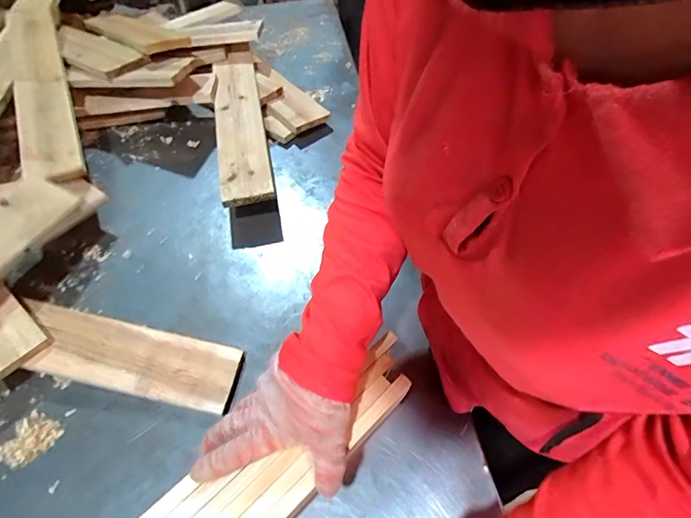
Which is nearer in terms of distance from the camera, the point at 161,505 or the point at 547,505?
the point at 547,505

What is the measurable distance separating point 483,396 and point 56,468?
46.7 centimetres

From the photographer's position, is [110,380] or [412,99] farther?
[110,380]

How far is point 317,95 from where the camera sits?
2.760 feet

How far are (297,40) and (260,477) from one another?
36.49 inches

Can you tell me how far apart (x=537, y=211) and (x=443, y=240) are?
0.062 meters

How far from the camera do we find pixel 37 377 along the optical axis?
507 millimetres

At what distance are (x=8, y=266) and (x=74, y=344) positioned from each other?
13.2 centimetres

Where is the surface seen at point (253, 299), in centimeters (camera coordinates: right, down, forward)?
(-12.7, 5.6, 57.1)

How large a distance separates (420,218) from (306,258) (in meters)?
0.357

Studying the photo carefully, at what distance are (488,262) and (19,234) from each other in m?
0.566

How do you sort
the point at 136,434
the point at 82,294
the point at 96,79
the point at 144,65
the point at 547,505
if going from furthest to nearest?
the point at 96,79 > the point at 144,65 > the point at 82,294 > the point at 136,434 > the point at 547,505

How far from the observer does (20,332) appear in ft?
1.613

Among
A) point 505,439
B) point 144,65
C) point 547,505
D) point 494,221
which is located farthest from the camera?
point 144,65

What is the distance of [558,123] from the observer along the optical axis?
0.177 m

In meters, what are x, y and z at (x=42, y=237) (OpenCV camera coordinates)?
(-0.396, -0.028, 0.542)

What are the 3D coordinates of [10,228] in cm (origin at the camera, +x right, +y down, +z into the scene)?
(-41.7, -3.8, 51.5)

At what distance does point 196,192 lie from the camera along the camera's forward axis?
0.693 metres

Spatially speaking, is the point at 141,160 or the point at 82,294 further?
the point at 141,160

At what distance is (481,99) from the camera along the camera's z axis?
0.696 feet

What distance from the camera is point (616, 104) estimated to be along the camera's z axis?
0.498ft

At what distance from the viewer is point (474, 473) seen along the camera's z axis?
0.445m

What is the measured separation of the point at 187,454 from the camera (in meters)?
0.469
